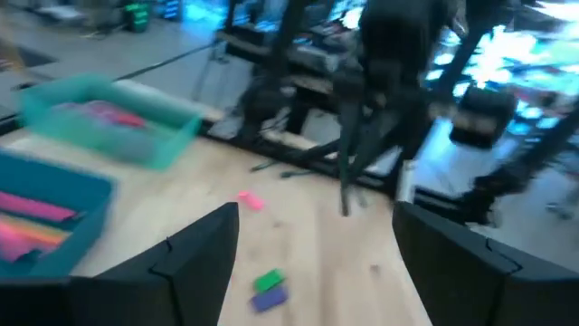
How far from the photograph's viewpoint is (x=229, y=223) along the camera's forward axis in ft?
0.298

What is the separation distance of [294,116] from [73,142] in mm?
746

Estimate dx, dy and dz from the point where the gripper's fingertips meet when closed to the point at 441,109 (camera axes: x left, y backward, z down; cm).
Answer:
(-10.5, -11.4, -6.2)

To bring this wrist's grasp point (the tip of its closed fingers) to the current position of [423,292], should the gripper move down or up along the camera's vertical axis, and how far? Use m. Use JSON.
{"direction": "down", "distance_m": 0.019}

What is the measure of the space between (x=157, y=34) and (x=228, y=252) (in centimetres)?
570.5

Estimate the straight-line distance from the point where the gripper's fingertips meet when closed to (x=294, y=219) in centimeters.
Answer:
41.8

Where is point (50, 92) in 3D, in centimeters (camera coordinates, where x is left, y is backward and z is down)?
(43.0, -51.5, -13.0)

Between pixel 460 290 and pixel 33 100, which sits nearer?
pixel 460 290

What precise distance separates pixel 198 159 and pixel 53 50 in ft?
11.734

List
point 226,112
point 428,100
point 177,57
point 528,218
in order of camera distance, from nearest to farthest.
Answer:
point 428,100 < point 226,112 < point 528,218 < point 177,57

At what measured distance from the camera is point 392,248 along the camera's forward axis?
538 mm

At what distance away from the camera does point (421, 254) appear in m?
0.089

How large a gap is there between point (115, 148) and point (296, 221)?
0.334 metres

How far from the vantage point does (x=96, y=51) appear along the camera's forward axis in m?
3.396

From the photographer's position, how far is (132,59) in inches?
139.61

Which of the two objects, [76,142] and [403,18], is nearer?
[403,18]

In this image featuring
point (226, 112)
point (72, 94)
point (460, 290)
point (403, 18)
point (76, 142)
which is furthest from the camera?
point (226, 112)

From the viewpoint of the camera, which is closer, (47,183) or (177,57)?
(47,183)

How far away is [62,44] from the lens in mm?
3240

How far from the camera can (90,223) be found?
12.64 inches

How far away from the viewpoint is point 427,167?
3.431 m

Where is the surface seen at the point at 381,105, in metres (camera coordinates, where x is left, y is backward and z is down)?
(-0.070, -0.230, -0.047)

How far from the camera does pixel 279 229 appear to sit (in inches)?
19.13

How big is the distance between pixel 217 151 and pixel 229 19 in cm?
69.4

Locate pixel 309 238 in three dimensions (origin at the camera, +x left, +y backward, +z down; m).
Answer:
(-0.030, -0.491, 0.122)

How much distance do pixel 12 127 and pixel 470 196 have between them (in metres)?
0.966

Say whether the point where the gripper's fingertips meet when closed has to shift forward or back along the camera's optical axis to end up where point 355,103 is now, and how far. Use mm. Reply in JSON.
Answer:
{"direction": "forward", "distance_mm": 129}
